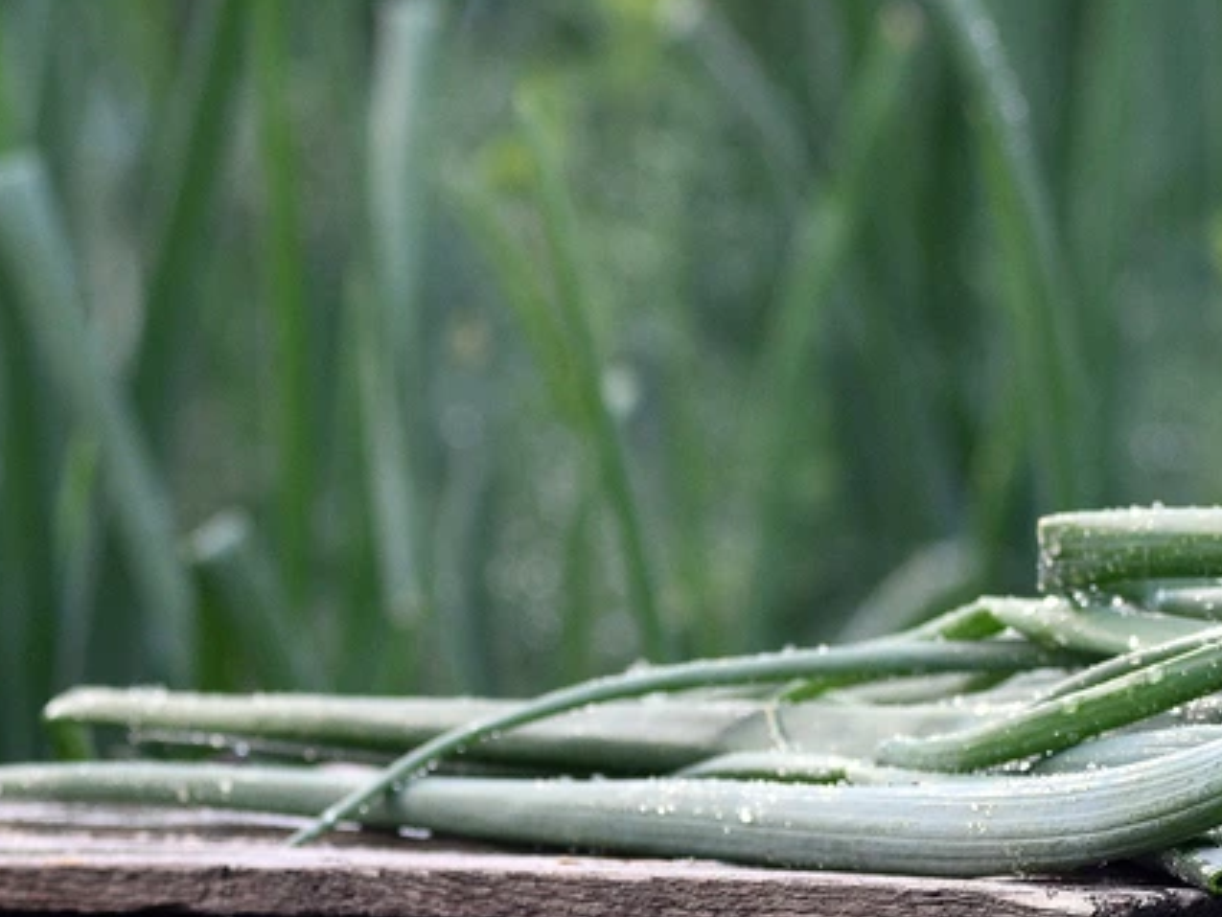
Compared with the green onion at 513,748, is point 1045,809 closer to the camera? yes
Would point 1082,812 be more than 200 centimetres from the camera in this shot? no
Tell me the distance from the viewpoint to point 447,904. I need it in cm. 122.5 centimetres
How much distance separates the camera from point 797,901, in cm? 118.1 centimetres
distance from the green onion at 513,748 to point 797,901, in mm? 211 millimetres
